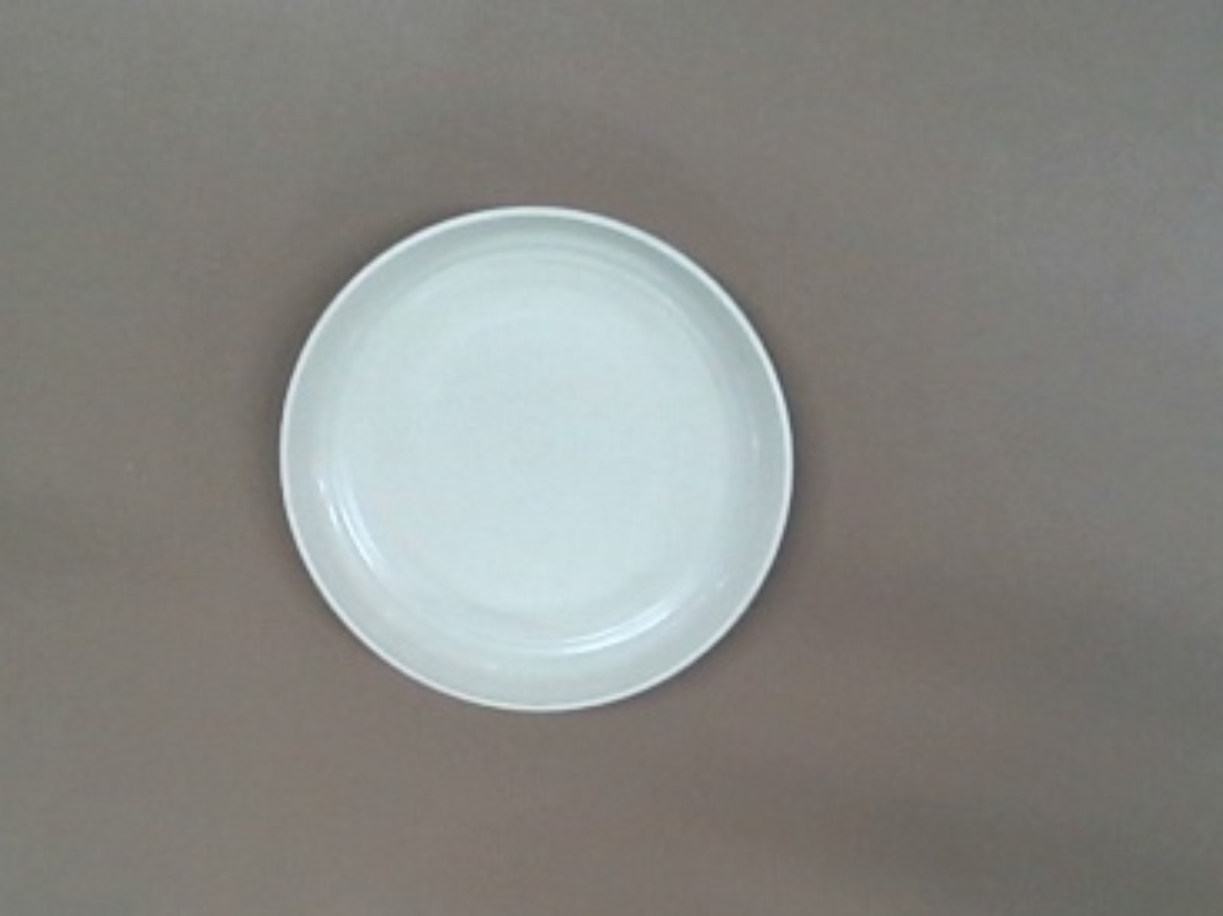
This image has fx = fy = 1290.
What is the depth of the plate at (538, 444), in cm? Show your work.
Physical size ≈ 19.7 cm
Opposite edges: (281, 458), (791, 458)
Apparent size = 791 - 281 = 510 px
Depth = focal length × physical size / apparent size = 1290 × 19.7 / 510 = 49.8 cm
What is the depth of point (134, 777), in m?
0.581
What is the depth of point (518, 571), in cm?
53.3
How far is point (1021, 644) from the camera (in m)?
0.532
